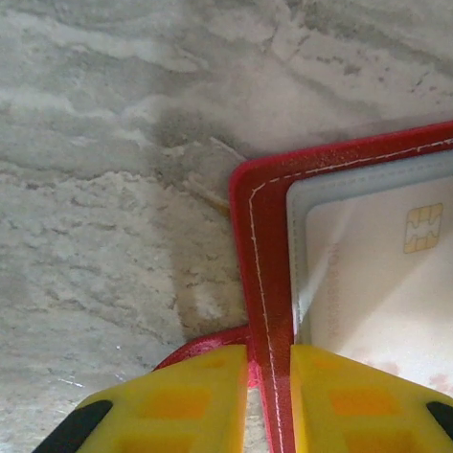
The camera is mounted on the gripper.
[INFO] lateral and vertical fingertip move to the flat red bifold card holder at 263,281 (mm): 1 left; 27 up
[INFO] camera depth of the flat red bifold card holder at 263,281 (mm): 79
